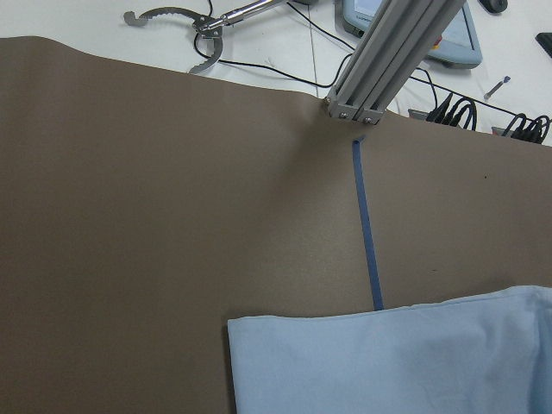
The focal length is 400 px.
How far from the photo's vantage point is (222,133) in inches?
17.01

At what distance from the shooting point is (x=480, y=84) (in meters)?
0.805

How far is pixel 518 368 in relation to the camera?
38.6cm

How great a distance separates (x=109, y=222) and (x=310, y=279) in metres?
0.189

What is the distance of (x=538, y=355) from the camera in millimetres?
397

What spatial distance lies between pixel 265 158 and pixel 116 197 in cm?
15.6

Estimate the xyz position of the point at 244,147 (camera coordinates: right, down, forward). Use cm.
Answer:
(-3.4, -6.7, 43.1)

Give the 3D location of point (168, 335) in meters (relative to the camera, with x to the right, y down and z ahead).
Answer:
(-0.086, 0.101, 0.320)

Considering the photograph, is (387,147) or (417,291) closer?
(417,291)

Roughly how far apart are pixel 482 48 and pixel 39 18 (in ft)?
2.788

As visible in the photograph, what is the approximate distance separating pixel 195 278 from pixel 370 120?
28.8 centimetres

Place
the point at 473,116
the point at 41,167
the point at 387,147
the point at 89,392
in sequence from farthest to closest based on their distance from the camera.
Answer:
1. the point at 473,116
2. the point at 387,147
3. the point at 41,167
4. the point at 89,392

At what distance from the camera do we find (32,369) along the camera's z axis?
0.931 ft

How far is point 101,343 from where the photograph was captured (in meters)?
0.304

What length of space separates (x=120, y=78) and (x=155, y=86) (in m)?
0.037

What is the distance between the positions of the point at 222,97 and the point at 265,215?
153mm

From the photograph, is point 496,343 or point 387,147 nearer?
point 496,343

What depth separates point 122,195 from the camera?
366 mm

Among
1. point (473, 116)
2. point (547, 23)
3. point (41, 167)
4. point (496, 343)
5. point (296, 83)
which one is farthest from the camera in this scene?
point (547, 23)

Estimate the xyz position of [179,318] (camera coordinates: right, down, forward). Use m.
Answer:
(-0.079, 0.090, 0.329)

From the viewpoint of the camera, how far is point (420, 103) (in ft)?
2.365

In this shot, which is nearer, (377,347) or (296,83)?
(377,347)

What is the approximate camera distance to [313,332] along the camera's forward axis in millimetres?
351
